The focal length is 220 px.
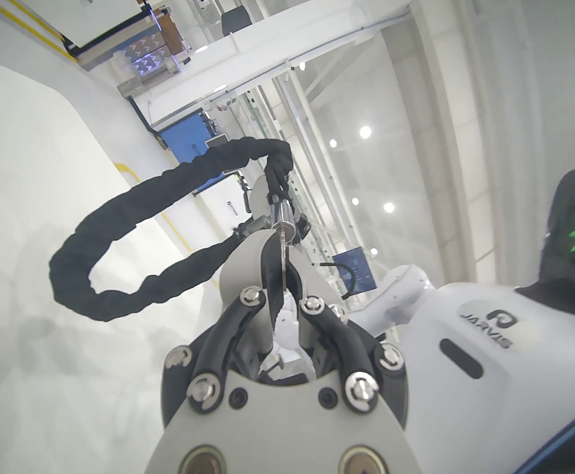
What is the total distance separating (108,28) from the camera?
2185 mm

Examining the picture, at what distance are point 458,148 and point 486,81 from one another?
1.378 m

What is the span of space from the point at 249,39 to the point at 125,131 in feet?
8.638

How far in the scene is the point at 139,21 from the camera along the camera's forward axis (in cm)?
228.1

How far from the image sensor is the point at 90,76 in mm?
2504

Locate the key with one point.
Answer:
(285, 264)

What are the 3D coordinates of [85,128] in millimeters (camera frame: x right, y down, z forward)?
(-474, -283, 475)

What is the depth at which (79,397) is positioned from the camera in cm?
19.4

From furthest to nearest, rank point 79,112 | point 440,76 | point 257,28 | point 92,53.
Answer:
point 440,76, point 257,28, point 92,53, point 79,112

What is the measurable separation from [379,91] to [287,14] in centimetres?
286.9

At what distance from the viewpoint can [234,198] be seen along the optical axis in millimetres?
4379

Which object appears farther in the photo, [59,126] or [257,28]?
[257,28]

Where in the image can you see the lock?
(283, 216)

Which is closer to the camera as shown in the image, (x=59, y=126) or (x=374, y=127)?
(x=59, y=126)

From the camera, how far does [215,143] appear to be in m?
2.238

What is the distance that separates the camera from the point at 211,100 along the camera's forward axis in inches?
149.91

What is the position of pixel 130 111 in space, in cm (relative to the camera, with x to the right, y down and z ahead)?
(-249.0, -218.3, 329.1)

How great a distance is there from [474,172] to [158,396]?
642.3cm

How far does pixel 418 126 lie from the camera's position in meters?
5.018
